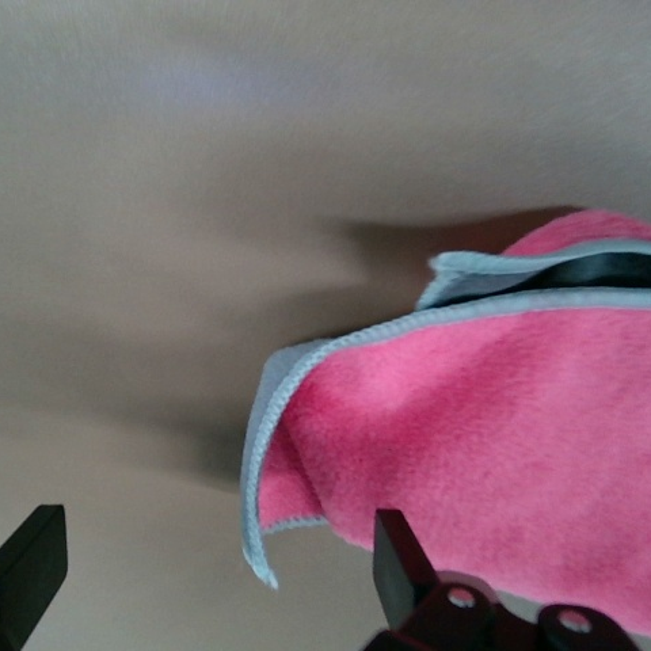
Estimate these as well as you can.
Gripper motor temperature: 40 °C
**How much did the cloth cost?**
I can't tell its price from the photo.

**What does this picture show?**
A fuzzy pink cloth with light blue-grey edging lies folded on a plain, slightly shiny greyish surface, with dark gripper fingers at the bottom of the view.

**Are the gripper fingertips closer than 0.051 meters to the towel seen at (499,436)? Return a boolean.**
false

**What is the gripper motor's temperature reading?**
The gripper motor temperature reads 40 °C.

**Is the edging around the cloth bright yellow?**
No, it's light blue-grey.

